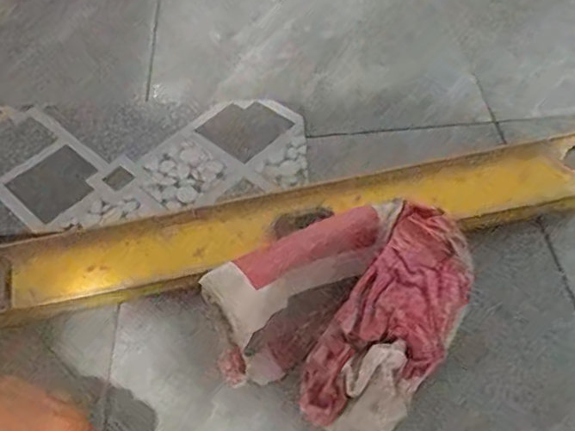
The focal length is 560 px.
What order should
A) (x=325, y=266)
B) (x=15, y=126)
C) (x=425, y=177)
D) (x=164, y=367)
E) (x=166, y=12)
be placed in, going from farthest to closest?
(x=166, y=12), (x=15, y=126), (x=425, y=177), (x=164, y=367), (x=325, y=266)

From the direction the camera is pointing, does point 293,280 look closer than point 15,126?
Yes

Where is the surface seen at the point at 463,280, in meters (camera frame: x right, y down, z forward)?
(0.092, 0.034, 0.299)

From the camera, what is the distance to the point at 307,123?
1.554 feet

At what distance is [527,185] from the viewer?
16.08 inches

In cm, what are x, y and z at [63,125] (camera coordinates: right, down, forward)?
(-19.7, -7.9, 48.7)

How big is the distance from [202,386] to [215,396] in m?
0.010

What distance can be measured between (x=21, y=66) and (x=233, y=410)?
421 mm

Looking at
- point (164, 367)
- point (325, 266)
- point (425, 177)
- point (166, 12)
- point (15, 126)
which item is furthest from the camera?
point (166, 12)

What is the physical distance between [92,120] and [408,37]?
0.318 meters

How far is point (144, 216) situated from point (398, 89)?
25.2cm

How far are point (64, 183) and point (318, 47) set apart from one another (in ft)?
0.884

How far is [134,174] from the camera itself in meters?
0.444

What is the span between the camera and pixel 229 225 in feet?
1.292

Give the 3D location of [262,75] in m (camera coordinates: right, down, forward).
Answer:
(-0.024, -0.129, 0.521)

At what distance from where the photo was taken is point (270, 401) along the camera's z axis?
330 mm

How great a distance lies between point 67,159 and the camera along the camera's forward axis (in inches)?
18.01

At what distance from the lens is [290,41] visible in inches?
21.68

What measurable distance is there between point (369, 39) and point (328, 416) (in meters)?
0.401

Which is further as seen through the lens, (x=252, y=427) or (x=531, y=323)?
(x=531, y=323)

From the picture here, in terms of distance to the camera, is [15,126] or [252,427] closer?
[252,427]

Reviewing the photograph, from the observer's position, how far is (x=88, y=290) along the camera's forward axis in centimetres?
37.2

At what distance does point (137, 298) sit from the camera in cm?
37.2
